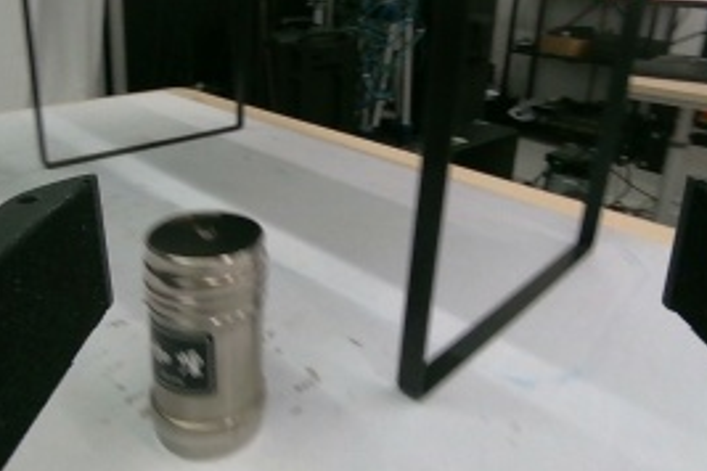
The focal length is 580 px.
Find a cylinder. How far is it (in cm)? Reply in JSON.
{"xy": [207, 255], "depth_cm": 18.0}
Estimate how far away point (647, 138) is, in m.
2.026
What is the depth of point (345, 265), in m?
0.341
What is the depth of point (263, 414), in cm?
22.1
